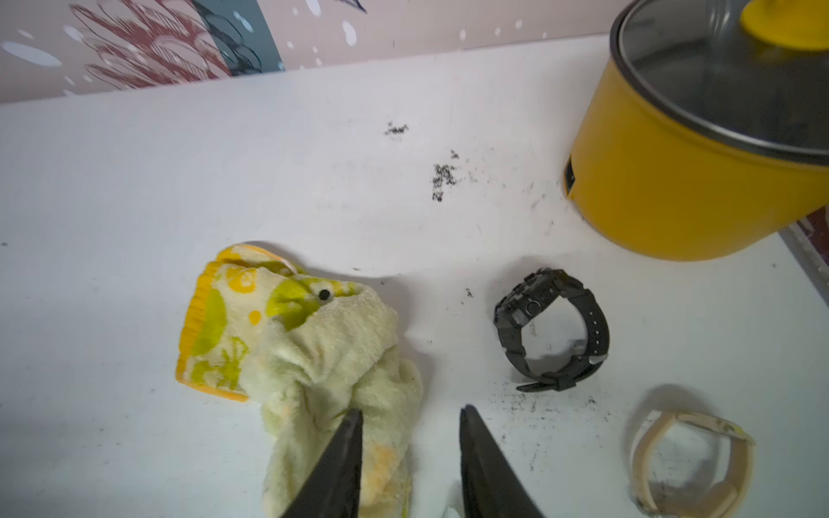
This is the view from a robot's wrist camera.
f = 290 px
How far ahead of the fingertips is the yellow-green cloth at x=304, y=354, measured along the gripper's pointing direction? Roughly 0.070 m.
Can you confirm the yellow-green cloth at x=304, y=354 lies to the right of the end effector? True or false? False.
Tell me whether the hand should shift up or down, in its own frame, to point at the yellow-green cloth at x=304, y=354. Down.
